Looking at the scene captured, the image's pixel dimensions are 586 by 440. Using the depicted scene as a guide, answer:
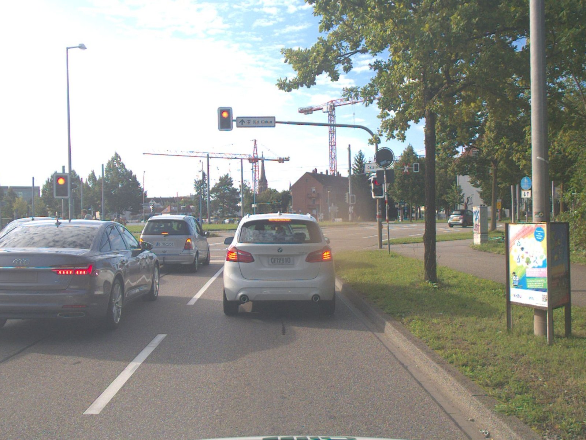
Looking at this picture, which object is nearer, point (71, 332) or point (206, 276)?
point (71, 332)

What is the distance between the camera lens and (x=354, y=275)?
44.8 ft

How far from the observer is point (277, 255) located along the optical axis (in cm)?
890

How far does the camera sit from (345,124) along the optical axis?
2686 cm

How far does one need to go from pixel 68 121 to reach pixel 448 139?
21670 mm

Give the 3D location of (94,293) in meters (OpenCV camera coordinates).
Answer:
(-2.43, 0.86, 7.18)

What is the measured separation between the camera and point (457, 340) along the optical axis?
658 cm

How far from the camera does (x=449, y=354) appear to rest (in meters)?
5.98

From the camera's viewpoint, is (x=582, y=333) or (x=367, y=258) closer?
(x=582, y=333)

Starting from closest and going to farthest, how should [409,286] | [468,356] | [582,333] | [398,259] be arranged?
[468,356] < [582,333] < [409,286] < [398,259]

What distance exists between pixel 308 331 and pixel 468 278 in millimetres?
5422

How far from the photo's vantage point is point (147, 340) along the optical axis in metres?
7.42

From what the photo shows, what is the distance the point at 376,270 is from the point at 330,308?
5665 millimetres

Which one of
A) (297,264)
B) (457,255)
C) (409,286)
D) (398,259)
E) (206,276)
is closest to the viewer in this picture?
(297,264)

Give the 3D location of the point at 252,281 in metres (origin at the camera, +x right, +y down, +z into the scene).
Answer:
(-0.60, 0.87, 8.81)

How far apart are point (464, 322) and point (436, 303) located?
5.23 feet

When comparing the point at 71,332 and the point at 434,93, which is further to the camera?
the point at 434,93

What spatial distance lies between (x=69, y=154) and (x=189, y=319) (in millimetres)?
22880

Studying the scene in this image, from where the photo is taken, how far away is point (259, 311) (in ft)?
30.5

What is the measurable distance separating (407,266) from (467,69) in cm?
606

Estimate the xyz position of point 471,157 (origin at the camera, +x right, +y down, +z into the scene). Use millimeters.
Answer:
(10610, -3564, 35434)

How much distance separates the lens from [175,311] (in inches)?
382

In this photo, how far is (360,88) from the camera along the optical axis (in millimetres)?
10559
